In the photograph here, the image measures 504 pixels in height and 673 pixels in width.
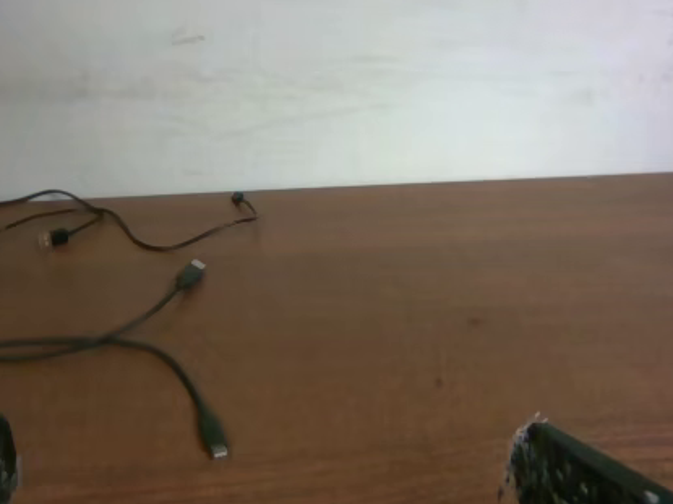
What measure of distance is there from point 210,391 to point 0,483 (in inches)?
10.22

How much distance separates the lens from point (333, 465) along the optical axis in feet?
0.959

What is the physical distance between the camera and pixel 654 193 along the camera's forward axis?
649 millimetres

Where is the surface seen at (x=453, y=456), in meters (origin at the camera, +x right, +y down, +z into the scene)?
(0.065, 0.116, 0.304)

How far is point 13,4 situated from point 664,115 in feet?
2.391

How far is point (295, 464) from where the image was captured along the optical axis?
29.2cm

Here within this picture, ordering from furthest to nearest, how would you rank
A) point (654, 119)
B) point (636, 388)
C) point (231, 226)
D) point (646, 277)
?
point (654, 119), point (231, 226), point (646, 277), point (636, 388)

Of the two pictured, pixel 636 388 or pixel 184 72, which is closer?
pixel 636 388

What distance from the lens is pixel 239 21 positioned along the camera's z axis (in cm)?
53.4

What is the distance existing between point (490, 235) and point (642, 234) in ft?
0.496

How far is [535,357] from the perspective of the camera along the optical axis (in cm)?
38.4

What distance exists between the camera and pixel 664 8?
1.977 ft

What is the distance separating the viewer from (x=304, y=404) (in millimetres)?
331

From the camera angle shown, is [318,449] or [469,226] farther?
[469,226]

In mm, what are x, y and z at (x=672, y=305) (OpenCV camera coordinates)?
(264, 43, 446)

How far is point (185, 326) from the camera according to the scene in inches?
15.46

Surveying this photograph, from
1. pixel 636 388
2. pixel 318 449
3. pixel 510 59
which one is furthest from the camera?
pixel 510 59

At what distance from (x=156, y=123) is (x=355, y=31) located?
236 mm

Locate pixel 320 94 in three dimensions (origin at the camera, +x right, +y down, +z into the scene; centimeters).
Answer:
(-1.9, -17.3, 58.4)

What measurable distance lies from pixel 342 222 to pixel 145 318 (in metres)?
0.238

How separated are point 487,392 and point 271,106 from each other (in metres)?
0.381

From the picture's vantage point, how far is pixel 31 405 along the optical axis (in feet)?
1.032

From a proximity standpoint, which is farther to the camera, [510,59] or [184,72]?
[510,59]
